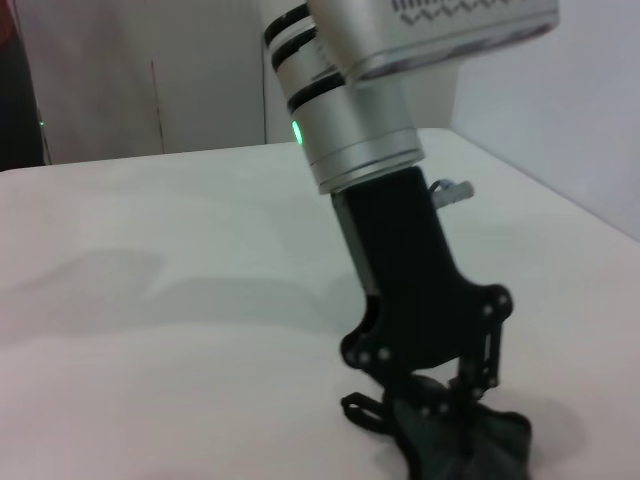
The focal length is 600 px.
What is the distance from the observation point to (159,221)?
23.02 inches

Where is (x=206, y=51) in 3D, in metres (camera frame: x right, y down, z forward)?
(-0.369, -0.587, 1.876)

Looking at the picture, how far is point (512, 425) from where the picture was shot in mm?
311

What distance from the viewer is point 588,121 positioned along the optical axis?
63.1 centimetres

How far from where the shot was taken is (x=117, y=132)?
1.899m

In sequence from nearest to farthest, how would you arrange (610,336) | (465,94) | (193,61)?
1. (610,336)
2. (465,94)
3. (193,61)

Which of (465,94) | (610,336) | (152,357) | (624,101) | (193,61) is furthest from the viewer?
(193,61)

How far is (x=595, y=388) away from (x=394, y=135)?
25.1cm

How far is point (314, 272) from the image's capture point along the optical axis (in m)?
0.519

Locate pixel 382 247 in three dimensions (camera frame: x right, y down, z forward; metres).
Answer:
(0.026, 0.003, 0.277)

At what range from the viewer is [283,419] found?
0.373 m

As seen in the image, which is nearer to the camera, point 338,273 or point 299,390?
point 299,390

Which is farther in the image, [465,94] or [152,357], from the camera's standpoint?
[465,94]

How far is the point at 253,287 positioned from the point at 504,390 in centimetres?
20.9

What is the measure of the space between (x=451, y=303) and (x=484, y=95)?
56.1 cm

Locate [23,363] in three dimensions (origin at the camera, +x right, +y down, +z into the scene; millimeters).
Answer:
(-202, 81, 408)

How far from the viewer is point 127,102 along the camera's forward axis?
1857 millimetres

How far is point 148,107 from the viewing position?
6.199 ft

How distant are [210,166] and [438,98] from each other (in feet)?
1.797

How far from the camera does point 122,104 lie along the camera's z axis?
1.856 metres

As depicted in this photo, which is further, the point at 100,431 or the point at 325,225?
the point at 325,225

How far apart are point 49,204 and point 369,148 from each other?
17.49 inches

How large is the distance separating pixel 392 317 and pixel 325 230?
30.7 centimetres
